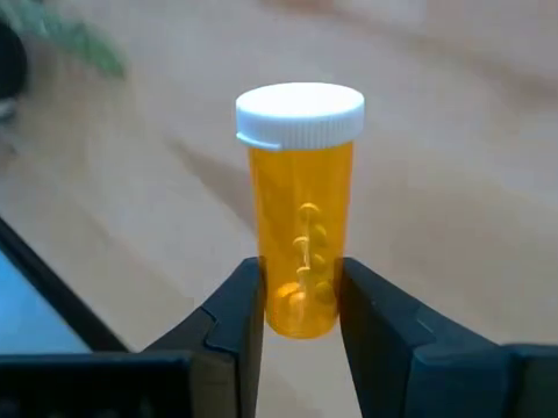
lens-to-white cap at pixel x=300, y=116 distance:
78 mm.
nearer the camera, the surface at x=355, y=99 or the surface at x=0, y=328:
The surface at x=355, y=99.
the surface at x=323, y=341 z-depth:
180 mm.
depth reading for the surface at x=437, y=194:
163 mm.
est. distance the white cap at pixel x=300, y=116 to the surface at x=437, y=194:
106 mm.
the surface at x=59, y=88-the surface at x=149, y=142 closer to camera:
The surface at x=149, y=142.
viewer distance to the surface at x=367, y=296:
81 mm.
